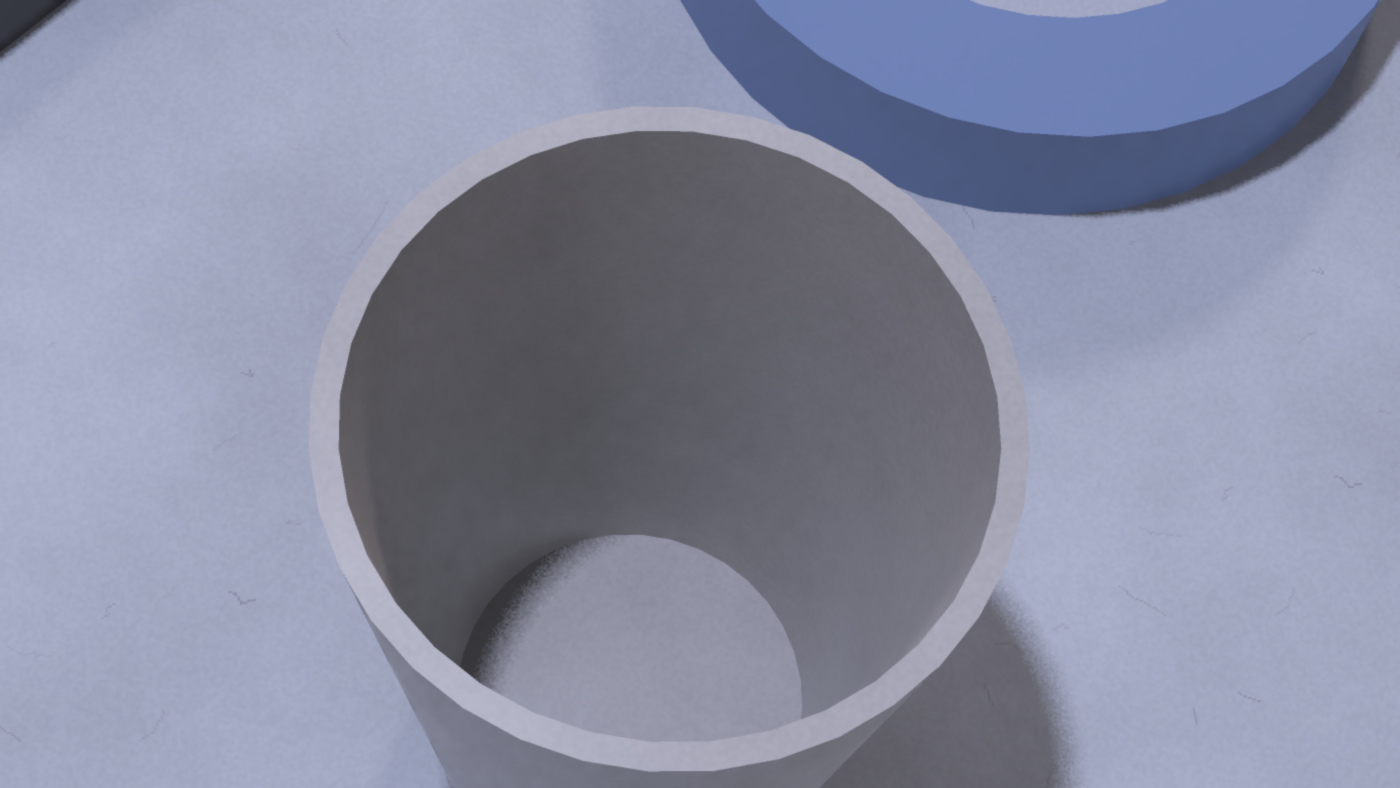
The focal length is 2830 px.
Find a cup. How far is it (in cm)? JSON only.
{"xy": [665, 453], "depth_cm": 36.6}
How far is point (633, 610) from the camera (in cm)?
38.2
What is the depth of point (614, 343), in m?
0.342
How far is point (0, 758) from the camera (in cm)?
37.2
